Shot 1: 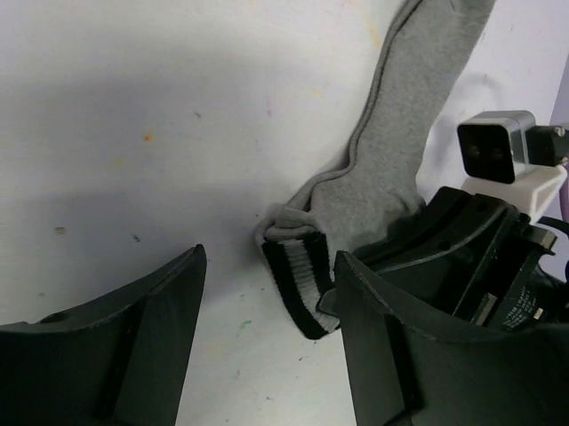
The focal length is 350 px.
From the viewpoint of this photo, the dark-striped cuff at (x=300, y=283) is 17.3 cm away.
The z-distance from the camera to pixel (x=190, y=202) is 14.6 cm.
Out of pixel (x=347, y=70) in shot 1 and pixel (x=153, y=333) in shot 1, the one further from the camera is pixel (x=347, y=70) in shot 1.
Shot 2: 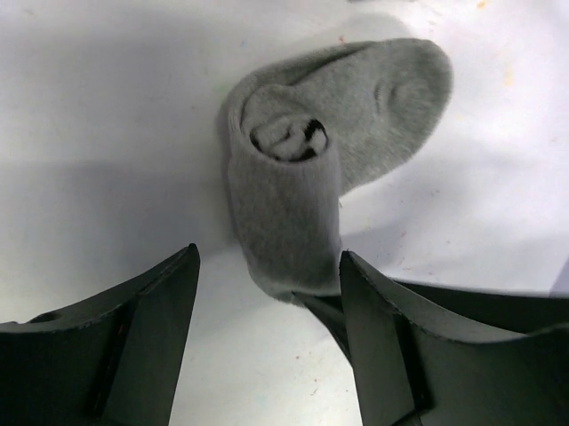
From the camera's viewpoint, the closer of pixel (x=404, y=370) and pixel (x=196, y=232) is pixel (x=404, y=370).
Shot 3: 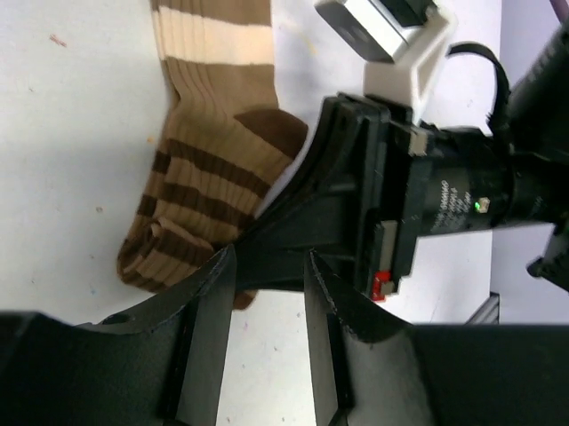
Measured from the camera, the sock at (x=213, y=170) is 19.8 cm away.
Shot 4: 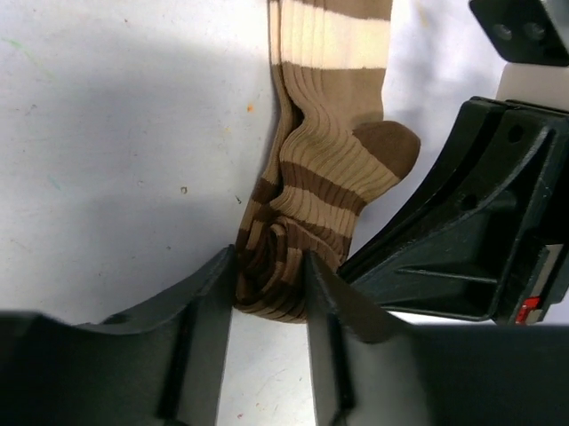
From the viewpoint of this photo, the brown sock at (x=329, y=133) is 15.7 cm away.
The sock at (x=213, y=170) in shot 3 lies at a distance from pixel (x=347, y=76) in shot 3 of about 15.6 cm.
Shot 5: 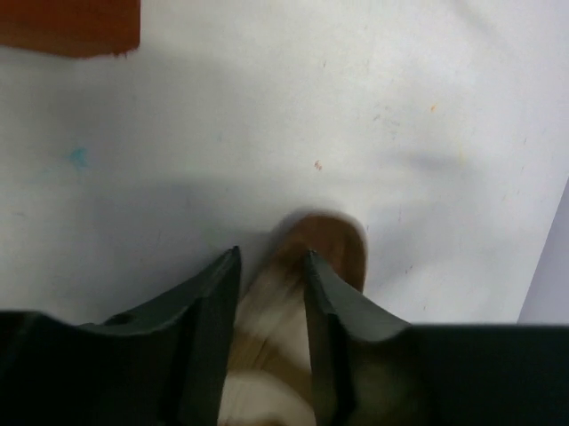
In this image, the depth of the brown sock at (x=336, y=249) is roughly 19.5 cm.
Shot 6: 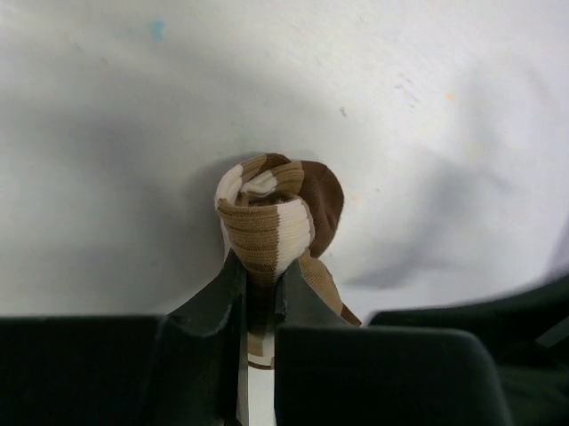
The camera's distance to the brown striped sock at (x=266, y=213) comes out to 11.5 cm.
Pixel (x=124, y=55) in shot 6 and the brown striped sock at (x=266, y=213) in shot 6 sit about 7.4 cm from each other.
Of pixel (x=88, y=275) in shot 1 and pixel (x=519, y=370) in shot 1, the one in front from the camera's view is pixel (x=519, y=370) in shot 1.
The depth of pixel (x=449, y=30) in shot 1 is 23.4 cm.
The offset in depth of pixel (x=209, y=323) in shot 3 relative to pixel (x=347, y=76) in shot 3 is -19.1 cm.
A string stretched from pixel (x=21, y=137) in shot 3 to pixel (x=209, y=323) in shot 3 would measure 12.0 cm.
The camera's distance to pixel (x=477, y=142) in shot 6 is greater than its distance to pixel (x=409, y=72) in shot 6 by 8.2 cm.
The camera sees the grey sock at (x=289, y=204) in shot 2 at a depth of 13.6 cm.
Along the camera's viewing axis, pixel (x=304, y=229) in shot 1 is 16.8 cm out.
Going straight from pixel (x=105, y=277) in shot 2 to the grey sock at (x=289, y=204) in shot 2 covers 8.3 cm.
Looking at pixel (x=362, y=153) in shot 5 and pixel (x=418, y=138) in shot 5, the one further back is pixel (x=418, y=138) in shot 5.
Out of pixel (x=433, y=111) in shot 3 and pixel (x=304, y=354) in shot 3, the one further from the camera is pixel (x=433, y=111) in shot 3.
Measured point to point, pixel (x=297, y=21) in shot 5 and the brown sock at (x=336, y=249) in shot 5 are 11.5 cm apart.
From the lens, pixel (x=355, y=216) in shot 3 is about 17.8 cm away.
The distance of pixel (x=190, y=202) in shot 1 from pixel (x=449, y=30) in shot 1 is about 21.4 cm.
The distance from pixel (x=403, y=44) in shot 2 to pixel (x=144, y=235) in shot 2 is 13.9 cm.
